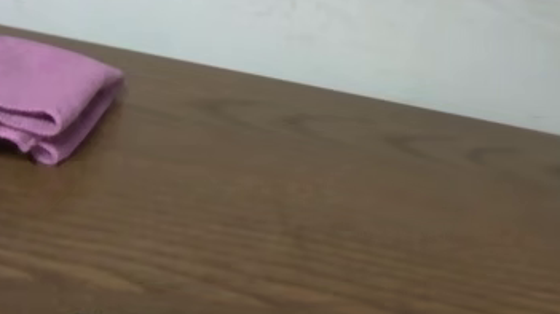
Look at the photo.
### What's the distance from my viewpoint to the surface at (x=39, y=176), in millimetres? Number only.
389

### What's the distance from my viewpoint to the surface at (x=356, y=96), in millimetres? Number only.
625

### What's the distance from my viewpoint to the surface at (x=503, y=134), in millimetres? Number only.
619

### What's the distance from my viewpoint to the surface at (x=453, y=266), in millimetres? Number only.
388

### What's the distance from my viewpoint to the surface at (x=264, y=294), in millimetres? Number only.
331

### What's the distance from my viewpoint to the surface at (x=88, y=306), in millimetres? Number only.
301

